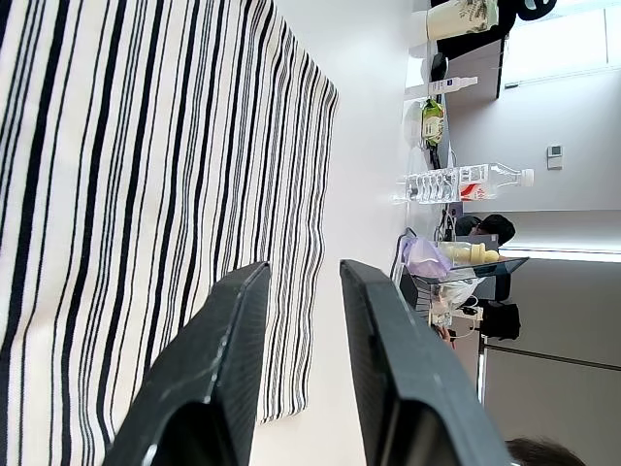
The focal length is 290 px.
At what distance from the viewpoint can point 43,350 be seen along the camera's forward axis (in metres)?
0.113

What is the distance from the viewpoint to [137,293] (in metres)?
0.143

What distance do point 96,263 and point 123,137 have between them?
58 millimetres

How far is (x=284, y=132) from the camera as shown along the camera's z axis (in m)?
0.240

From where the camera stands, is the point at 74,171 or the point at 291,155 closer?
the point at 74,171

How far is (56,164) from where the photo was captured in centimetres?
11.4

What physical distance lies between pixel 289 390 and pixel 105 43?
0.265m

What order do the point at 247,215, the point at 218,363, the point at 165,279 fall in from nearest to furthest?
the point at 218,363 < the point at 165,279 < the point at 247,215

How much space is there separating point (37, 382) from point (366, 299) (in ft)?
0.430

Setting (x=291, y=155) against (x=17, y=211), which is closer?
(x=17, y=211)

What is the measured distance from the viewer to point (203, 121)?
0.169 metres

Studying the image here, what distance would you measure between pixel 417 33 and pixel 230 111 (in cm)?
60.8

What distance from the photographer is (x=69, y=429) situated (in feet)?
0.395

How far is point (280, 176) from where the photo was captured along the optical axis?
239mm

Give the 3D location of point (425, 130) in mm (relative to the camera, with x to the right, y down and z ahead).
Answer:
(275, -282, 698)

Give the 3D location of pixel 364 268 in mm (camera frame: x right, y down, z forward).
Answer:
(16, 5, 84)

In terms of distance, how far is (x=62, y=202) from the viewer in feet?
0.382

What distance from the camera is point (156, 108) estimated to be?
0.146 m

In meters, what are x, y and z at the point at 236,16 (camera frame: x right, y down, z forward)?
(-0.046, -0.147, 0.186)

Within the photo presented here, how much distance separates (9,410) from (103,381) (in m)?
0.033

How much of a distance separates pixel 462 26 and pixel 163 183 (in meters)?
0.875

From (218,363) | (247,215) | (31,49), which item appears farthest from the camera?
(247,215)
